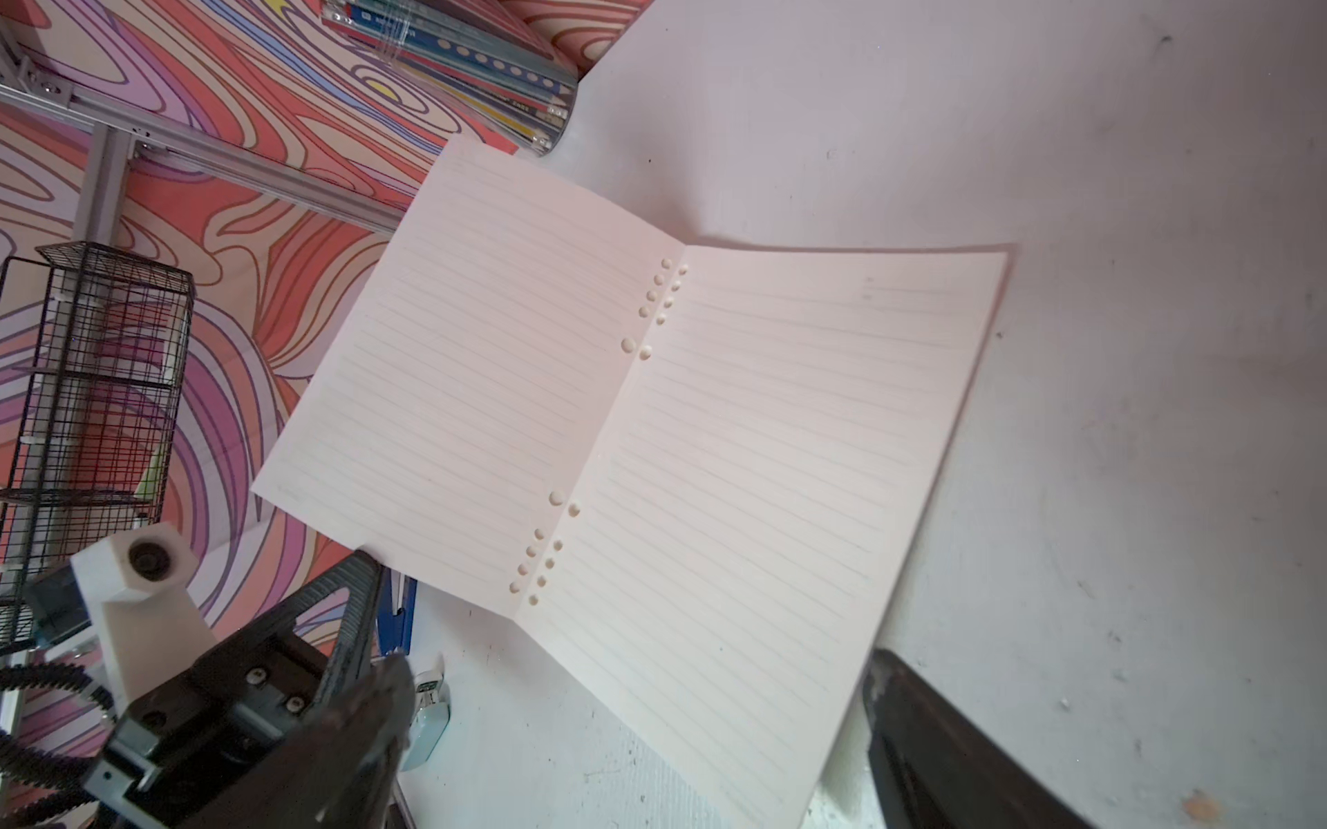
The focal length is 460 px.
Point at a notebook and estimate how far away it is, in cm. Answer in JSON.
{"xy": [615, 427], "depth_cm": 27.5}
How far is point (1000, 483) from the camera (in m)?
0.147
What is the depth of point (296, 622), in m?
0.237
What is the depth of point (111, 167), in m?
0.570
